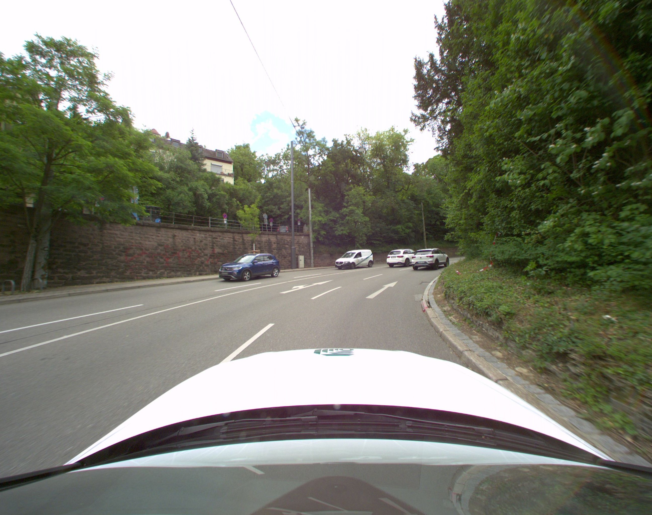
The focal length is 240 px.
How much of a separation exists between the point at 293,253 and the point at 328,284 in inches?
564

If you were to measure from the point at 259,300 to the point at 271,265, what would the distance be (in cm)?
784

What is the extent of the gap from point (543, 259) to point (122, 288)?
1401cm

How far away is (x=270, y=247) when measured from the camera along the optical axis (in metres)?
24.9

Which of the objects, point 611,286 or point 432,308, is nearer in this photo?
point 611,286

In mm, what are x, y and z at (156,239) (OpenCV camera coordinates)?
(-11555, -1101, 16183)

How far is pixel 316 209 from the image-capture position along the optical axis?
103ft

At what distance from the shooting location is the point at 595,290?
134 inches

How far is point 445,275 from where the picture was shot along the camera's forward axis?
27.4 feet

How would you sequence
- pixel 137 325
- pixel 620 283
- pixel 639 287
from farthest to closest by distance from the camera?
pixel 137 325 → pixel 620 283 → pixel 639 287

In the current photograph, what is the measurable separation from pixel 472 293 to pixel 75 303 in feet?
37.7

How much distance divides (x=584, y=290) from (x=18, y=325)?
1053cm

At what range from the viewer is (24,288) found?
30.4 feet

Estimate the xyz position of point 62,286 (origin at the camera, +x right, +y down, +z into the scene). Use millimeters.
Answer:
(-12910, 1443, 11759)

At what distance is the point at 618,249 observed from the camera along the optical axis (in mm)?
3145

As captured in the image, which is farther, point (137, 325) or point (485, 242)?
point (485, 242)

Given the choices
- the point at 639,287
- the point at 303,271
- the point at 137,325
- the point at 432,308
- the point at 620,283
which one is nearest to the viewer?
the point at 639,287

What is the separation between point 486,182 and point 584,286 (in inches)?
138

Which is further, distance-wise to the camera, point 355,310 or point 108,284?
point 108,284

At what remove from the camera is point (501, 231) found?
582cm

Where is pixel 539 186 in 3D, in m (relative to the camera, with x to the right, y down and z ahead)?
(3.72, -1.23, 4.35)

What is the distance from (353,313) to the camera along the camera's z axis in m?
6.34

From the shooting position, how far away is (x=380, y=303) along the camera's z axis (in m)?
7.61
